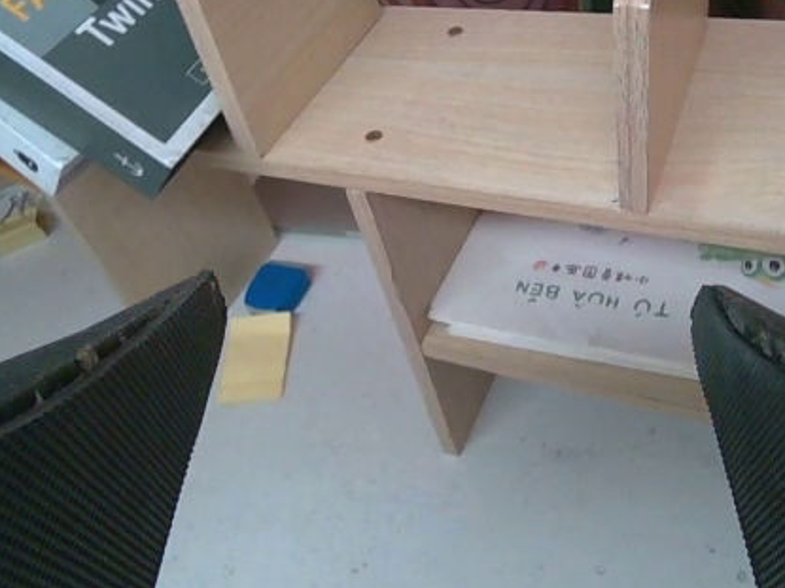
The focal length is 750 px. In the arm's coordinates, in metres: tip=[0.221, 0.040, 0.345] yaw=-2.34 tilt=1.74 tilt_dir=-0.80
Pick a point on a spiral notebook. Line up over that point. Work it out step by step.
Spiral notebook: pixel (587, 294)
Where the gripper would land: (517, 516)
Offset right in the picture ≈ 0.032 m
Offset up in the picture ≈ 0.176 m
Picture right, in the arm's axes = (cos(yaw), sin(yaw)) = (cos(-2.34), sin(-2.34)) = (-0.696, -0.718)
Picture up, in the arm's axes = (-sin(yaw), cos(yaw)) = (0.718, -0.696)
Move = offset right × picture right + offset up × picture up = 0.032 × (-0.696, -0.718) + 0.176 × (0.718, -0.696) = (0.104, -0.145) m
Target = tip + move = (0.221, 0.040) + (0.104, -0.145) = (0.325, -0.105) m
Length of the move = √(0.104² + (-0.145)²) = 0.178 m
Lined up already (within 0.02 m)? 0.178 ≥ 0.02, so no
